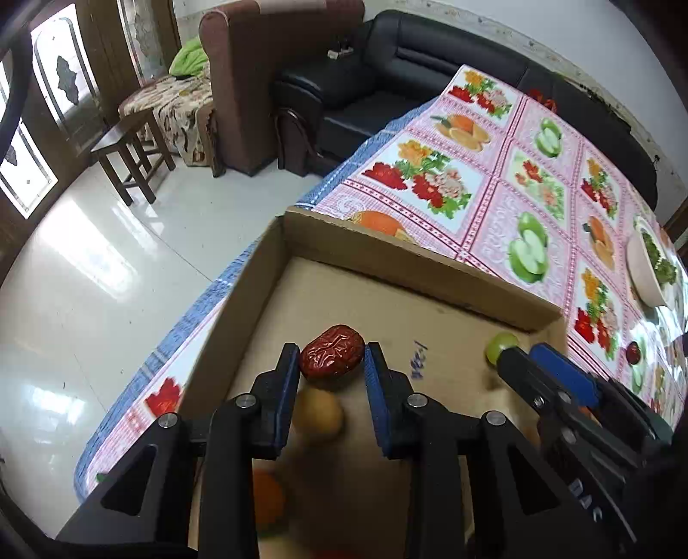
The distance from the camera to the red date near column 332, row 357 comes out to 112mm.
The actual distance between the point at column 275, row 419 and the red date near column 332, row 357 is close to 44mm.
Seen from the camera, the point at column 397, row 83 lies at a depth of 1005mm.
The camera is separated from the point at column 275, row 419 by 74mm.
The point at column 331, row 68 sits 914mm from the camera.
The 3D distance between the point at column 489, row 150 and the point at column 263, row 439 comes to 352mm.
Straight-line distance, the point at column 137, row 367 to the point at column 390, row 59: 1846mm.
